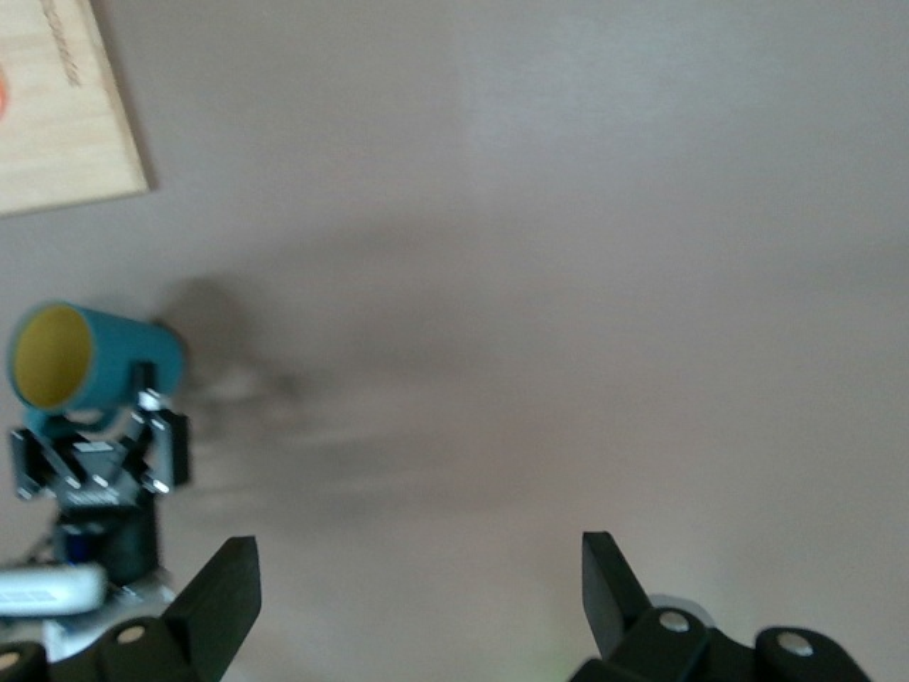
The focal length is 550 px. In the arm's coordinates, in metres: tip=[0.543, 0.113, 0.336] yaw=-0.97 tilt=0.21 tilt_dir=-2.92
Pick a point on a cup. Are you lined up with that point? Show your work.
Cup: at (74, 355)
Spot straight below the gripper: (471, 293)
Error right in the image ≈ -0.297 m
Error up in the image ≈ -0.025 m
Image right, in the arm's axes = (cos(yaw), sin(yaw)) = (cos(-0.97), sin(-0.97)) = (0.565, -0.825)
Image up, in the arm's axes = (-sin(yaw), cos(yaw)) = (0.825, 0.565)
Move = error right × image right + error up × image up = -0.297 × (0.565, -0.825) + (-0.025) × (0.825, 0.565) = (-0.188, 0.231) m
Goal = tip + move = (0.543, 0.113) + (-0.188, 0.231) = (0.355, 0.344) m
Length of the move = √((-0.188)² + 0.231²) = 0.298 m
Lined up (within 0.02 m)? 0.298 ≥ 0.02, so no
